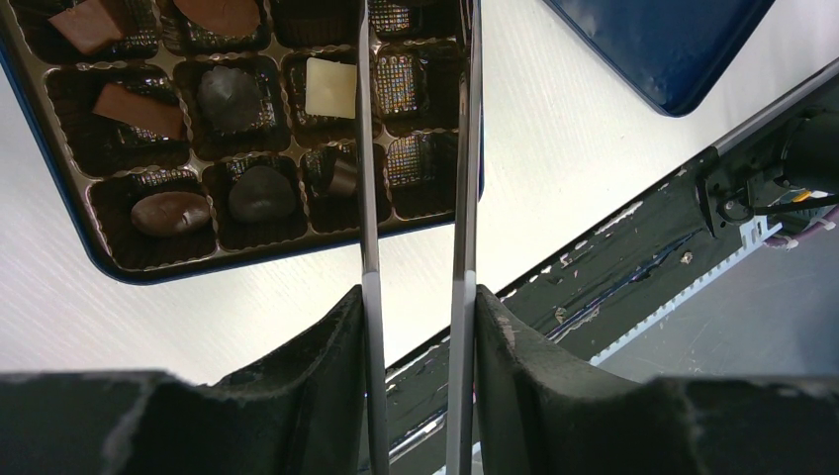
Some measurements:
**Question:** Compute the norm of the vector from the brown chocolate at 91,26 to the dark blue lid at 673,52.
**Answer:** 33.6 centimetres.

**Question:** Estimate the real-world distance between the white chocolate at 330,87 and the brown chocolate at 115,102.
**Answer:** 9.5 centimetres.

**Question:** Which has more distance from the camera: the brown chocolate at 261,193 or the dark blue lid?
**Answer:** The dark blue lid.

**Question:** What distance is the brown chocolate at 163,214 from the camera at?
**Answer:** 21.3 centimetres.

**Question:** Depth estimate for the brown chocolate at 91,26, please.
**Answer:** 16.6 centimetres.

